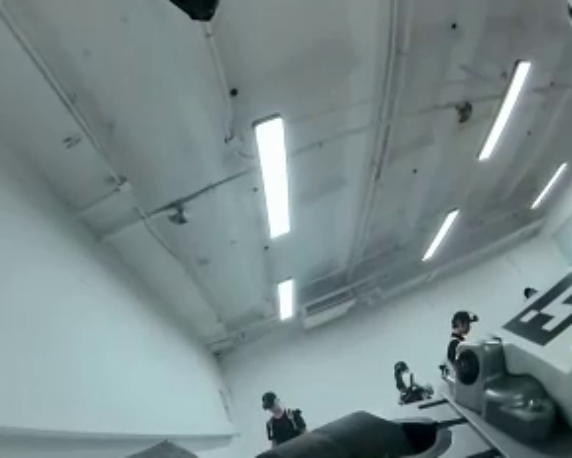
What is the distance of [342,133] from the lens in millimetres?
3169

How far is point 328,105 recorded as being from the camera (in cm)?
288.4

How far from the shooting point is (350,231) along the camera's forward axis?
4257 millimetres

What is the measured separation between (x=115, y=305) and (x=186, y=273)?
48.91 inches

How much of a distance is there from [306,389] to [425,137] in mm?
3805

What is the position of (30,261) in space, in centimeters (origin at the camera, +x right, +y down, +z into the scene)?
(-137.1, 8.6, 126.1)

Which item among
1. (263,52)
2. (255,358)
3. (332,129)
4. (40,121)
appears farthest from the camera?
(255,358)

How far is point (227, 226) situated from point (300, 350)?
2630 millimetres

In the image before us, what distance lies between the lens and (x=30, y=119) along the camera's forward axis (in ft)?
5.25

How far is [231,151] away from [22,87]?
66.68 inches

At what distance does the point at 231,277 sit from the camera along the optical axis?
3.71 m

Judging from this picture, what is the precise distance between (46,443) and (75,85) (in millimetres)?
2211

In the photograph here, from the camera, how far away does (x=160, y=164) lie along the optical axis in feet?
7.99

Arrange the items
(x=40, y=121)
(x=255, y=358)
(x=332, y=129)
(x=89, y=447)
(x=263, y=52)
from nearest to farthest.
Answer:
1. (x=89, y=447)
2. (x=40, y=121)
3. (x=263, y=52)
4. (x=332, y=129)
5. (x=255, y=358)

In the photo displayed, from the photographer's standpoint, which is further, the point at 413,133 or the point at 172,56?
the point at 413,133

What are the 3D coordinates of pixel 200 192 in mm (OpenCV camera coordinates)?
(-772, -360, 2762)

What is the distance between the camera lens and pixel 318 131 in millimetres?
3015

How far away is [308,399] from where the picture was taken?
415.8 centimetres

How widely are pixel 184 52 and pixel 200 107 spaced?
1.432 ft

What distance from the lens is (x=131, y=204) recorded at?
241.6cm

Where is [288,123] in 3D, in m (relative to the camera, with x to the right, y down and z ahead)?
(0.045, -0.946, 2.812)

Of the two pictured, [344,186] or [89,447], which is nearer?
[89,447]

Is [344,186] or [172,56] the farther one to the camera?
[344,186]
